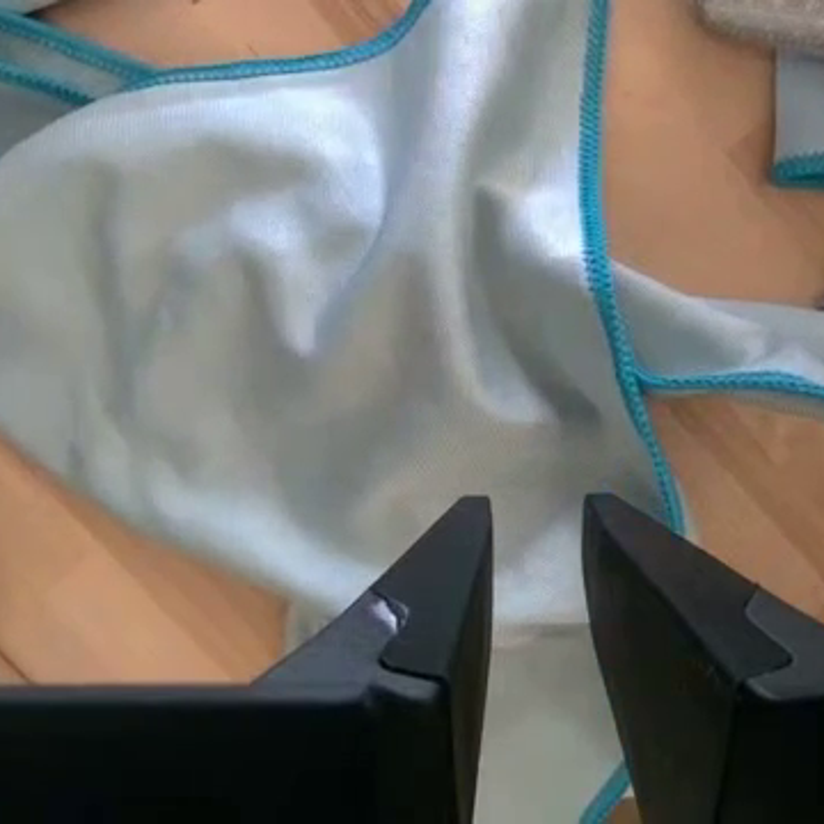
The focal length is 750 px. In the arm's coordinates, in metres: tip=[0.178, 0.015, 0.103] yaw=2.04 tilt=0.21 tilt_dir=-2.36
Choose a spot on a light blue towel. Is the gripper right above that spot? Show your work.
Light blue towel: pixel (305, 321)
Where the gripper would land: (549, 425)
Offset right in the picture ≈ -0.063 m
Offset up in the picture ≈ 0.026 m
Picture right, in the arm's axes = (cos(yaw), sin(yaw)) = (cos(2.04), sin(2.04)) = (-0.452, 0.892)
Picture up, in the arm's axes = (-sin(yaw), cos(yaw)) = (-0.892, -0.452)
Move = offset right × picture right + offset up × picture up = -0.063 × (-0.452, 0.892) + 0.026 × (-0.892, -0.452) = (0.005, -0.068) m
Goal = tip + move = (0.178, 0.015) + (0.005, -0.068) = (0.183, -0.053) m
Length of the move = √(0.005² + (-0.068)²) = 0.068 m
Lined up (within 0.02 m)? 0.068 ≥ 0.02, so no
